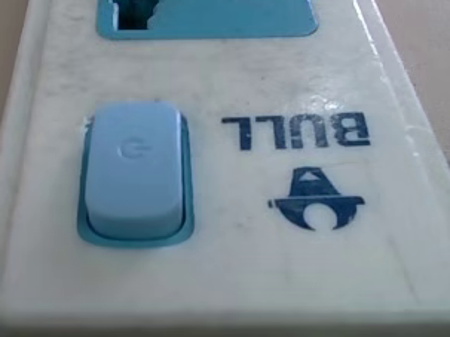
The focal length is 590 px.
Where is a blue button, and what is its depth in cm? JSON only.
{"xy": [134, 196], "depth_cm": 6.3}
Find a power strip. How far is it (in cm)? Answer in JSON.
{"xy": [226, 233], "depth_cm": 6.3}
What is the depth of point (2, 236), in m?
0.063
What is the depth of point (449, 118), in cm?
11.8
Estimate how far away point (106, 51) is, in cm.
8.2
